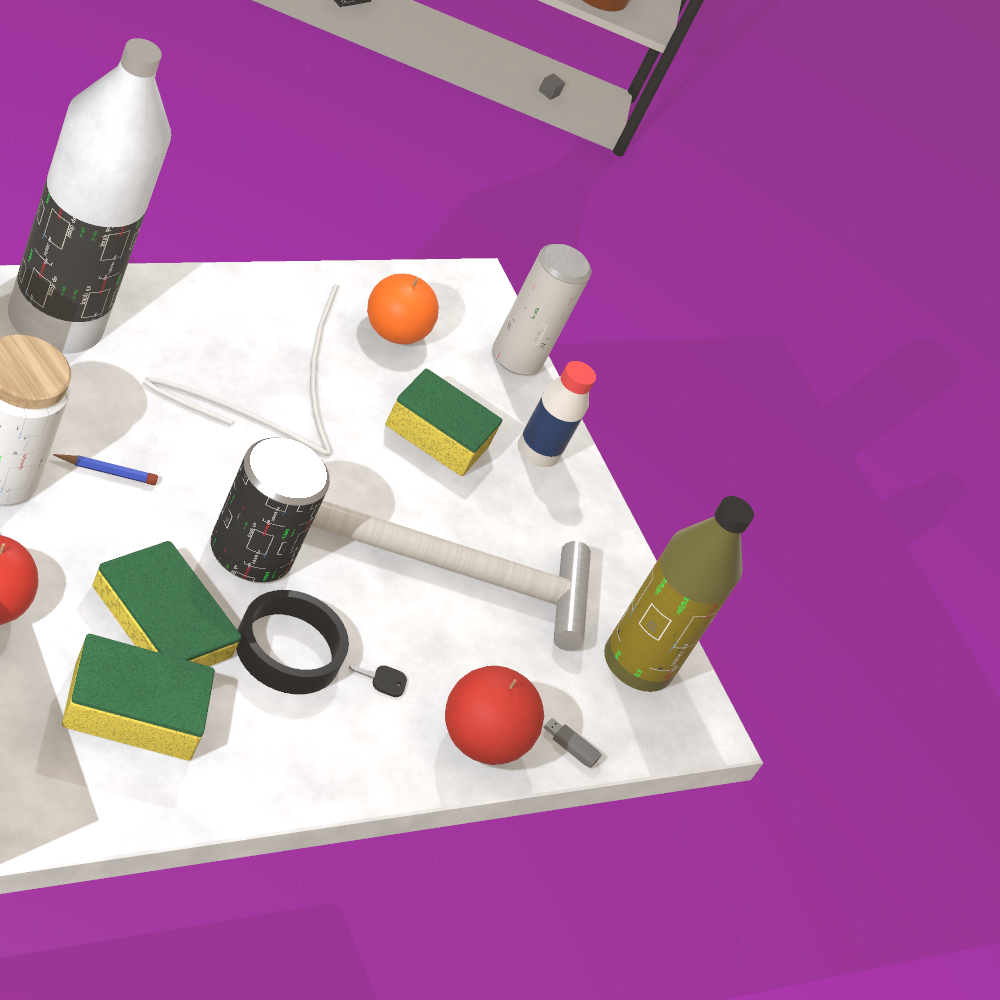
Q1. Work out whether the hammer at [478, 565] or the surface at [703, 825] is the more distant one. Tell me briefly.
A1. The surface at [703, 825], by depth.

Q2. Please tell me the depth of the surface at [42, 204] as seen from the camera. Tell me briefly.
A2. Looks like 2.06 m.

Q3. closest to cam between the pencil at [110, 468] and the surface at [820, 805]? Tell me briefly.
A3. The pencil at [110, 468] is in front.

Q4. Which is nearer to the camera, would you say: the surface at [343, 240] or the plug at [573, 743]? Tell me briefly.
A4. The plug at [573, 743] sits closer.

